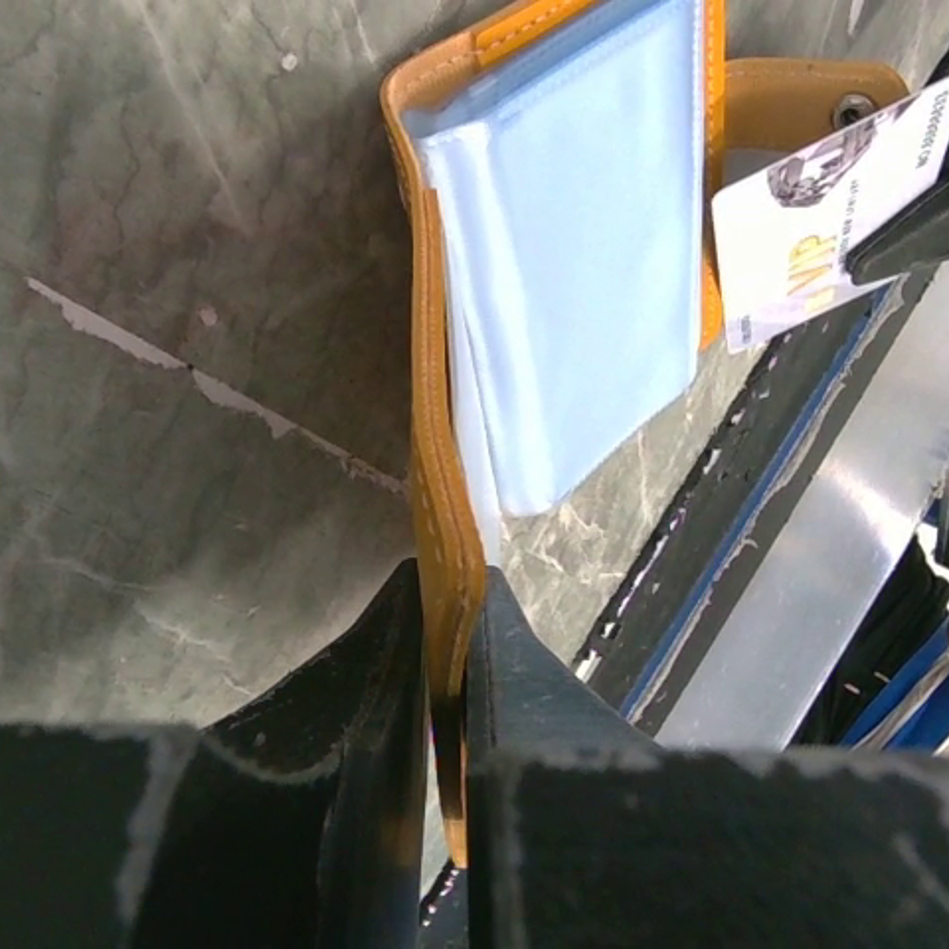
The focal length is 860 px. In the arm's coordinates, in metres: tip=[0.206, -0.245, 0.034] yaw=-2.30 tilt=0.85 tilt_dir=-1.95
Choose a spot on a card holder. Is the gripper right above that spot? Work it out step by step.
Card holder: at (768, 97)
Spot straight below the gripper: (349, 509)
Error right in the picture ≈ 0.112 m
Error up in the picture ≈ 0.061 m
Picture right, in the arm's axes = (cos(yaw), sin(yaw)) = (cos(-2.30), sin(-2.30)) = (-0.666, -0.746)
Picture up, in the arm's axes = (-sin(yaw), cos(yaw)) = (0.746, -0.666)
Move = error right × picture right + error up × picture up = 0.112 × (-0.666, -0.746) + 0.061 × (0.746, -0.666) = (-0.029, -0.124) m
Goal = tip + move = (0.206, -0.245) + (-0.029, -0.124) = (0.177, -0.369) m
Distance to move = √((-0.029)² + (-0.124)²) = 0.127 m
Lined up (within 0.02 m)? 0.127 ≥ 0.02, so no
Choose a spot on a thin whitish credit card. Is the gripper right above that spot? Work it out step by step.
Thin whitish credit card: at (803, 208)
Spot straight below the gripper: (349, 509)
Error right in the picture ≈ 0.109 m
Error up in the picture ≈ 0.040 m
Picture right, in the arm's axes = (cos(yaw), sin(yaw)) = (cos(-2.30), sin(-2.30)) = (-0.666, -0.746)
Picture up, in the arm's axes = (-sin(yaw), cos(yaw)) = (0.746, -0.666)
Move = error right × picture right + error up × picture up = 0.109 × (-0.666, -0.746) + 0.040 × (0.746, -0.666) = (-0.043, -0.108) m
Goal = tip + move = (0.206, -0.245) + (-0.043, -0.108) = (0.163, -0.353) m
Distance to move = √((-0.043)² + (-0.108)²) = 0.116 m
Lined up (within 0.02 m)? 0.116 ≥ 0.02, so no
